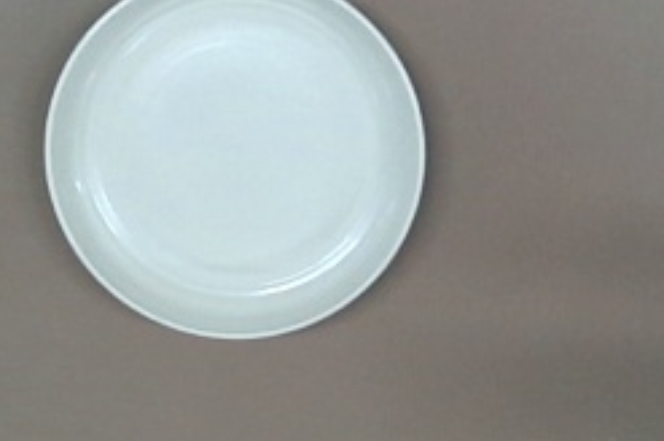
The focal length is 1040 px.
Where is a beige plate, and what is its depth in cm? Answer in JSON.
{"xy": [232, 151], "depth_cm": 56.4}
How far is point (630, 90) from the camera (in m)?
0.566
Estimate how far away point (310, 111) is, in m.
0.559
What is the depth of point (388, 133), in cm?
55.4
